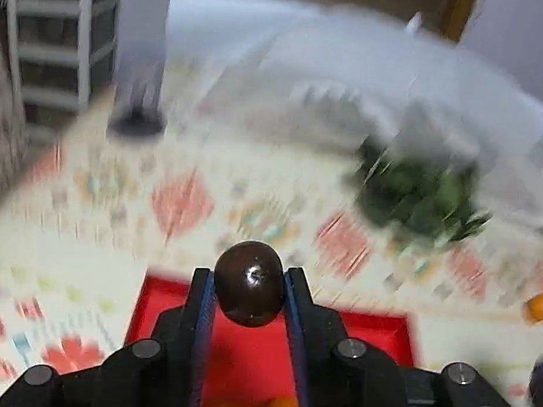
To reach where the dark brown round fruit @ 249,283 sits, must the green leafy plant @ 418,192 move closer to the camera or farther from the camera?
[A] farther [B] closer
B
Given that the dark brown round fruit @ 249,283 won't move, must the green leafy plant @ 418,192 go left or right to reach it?
[A] left [B] right
A
If the robot picked up the dark brown round fruit @ 249,283 and carried it over to the green leafy plant @ 418,192, would it move up or down in the image?
[A] down [B] up
B
